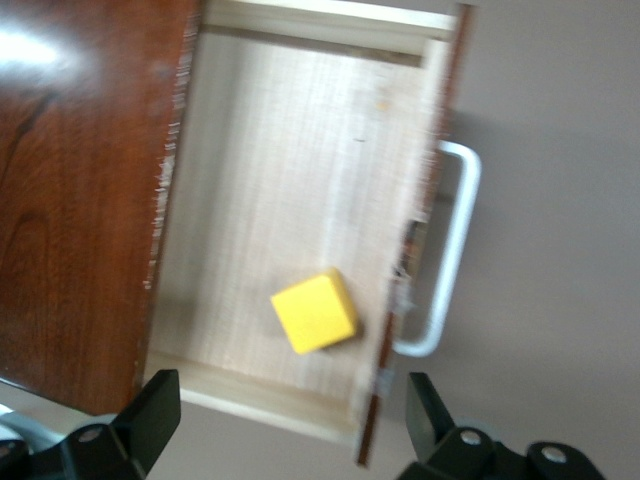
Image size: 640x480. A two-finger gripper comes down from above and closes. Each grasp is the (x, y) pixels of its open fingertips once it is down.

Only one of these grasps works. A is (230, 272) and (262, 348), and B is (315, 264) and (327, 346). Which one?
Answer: B

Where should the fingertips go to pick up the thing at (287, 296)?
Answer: [[278, 325], [363, 287]]

